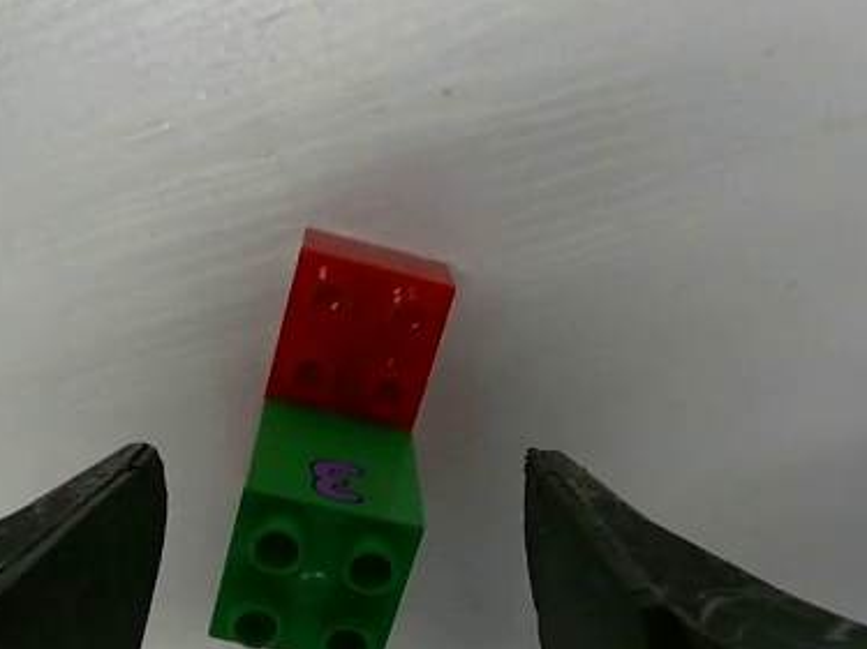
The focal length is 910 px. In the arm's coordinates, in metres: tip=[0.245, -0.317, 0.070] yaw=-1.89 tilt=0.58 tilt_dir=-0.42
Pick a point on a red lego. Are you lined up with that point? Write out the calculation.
Red lego: at (368, 306)
Where the gripper would land: (336, 393)
Error right in the picture ≈ 0.007 m
Error up in the picture ≈ 0.018 m
Picture right, in the arm's axes = (cos(yaw), sin(yaw)) = (cos(-1.89), sin(-1.89)) = (-0.314, -0.949)
Picture up, in the arm's axes = (-sin(yaw), cos(yaw)) = (0.949, -0.314)
Move = error right × picture right + error up × picture up = 0.007 × (-0.314, -0.949) + 0.018 × (0.949, -0.314) = (0.015, -0.012) m
Target = tip + move = (0.245, -0.317) + (0.015, -0.012) = (0.260, -0.329) m
Distance to move = √(0.015² + (-0.012)²) = 0.019 m
Lined up (within 0.02 m)? 0.019 < 0.02, so yes
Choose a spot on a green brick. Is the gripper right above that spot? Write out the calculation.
Green brick: at (327, 536)
Where the gripper would land: (336, 393)
Error right in the picture ≈ -0.002 m
Error up in the picture ≈ -0.013 m
Picture right, in the arm's axes = (cos(yaw), sin(yaw)) = (cos(-1.89), sin(-1.89)) = (-0.314, -0.949)
Picture up, in the arm's axes = (-sin(yaw), cos(yaw)) = (0.949, -0.314)
Move = error right × picture right + error up × picture up = -0.002 × (-0.314, -0.949) + (-0.013) × (0.949, -0.314) = (-0.012, 0.006) m
Target = tip + move = (0.245, -0.317) + (-0.012, 0.006) = (0.233, -0.311) m
Distance to move = √((-0.012)² + 0.006²) = 0.013 m
Lined up (within 0.02 m)? 0.013 < 0.02, so yes
